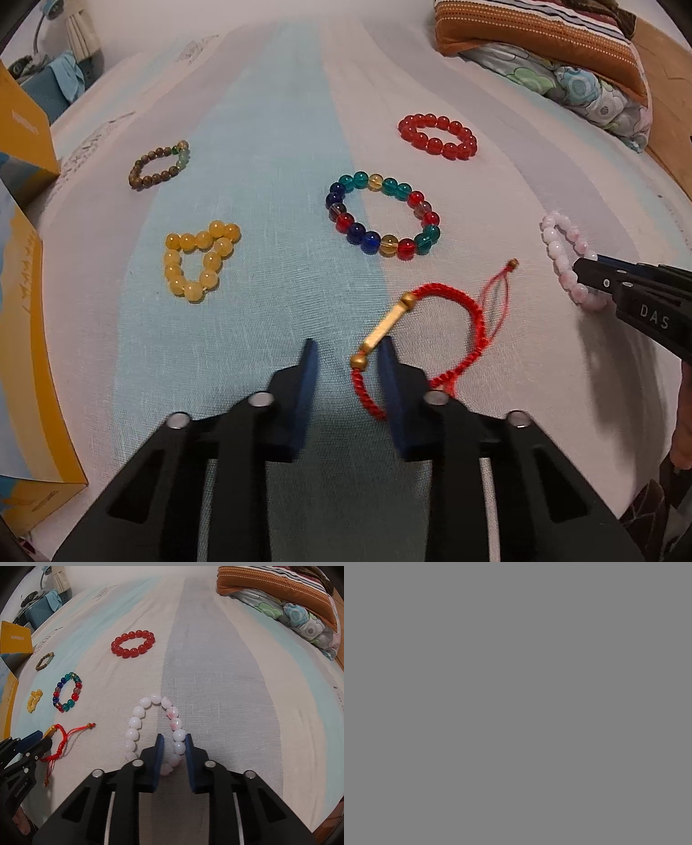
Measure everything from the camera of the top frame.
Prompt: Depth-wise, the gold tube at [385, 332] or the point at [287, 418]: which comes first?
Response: the point at [287, 418]

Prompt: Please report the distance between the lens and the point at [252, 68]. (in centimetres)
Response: around 36 cm

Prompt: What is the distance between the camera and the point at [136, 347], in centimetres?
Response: around 11 cm

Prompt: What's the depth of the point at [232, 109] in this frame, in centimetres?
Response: around 25 cm

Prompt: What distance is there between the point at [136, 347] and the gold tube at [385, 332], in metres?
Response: around 0.12 m

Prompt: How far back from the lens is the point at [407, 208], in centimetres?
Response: around 16 cm

